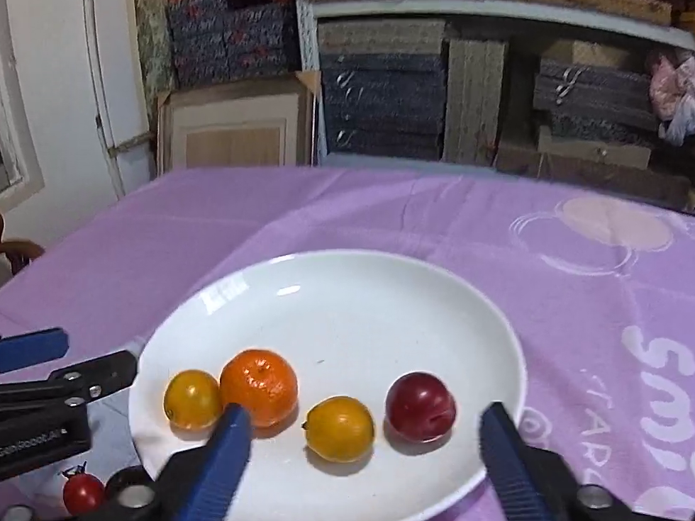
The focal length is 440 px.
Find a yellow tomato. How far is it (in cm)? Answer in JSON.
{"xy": [341, 425], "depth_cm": 22.7}
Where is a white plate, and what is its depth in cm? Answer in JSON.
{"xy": [353, 320], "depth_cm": 34.8}
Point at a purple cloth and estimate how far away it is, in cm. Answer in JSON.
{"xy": [672, 384], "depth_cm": 27.3}
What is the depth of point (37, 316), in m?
0.394
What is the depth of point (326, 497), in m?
0.224
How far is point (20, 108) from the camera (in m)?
0.954
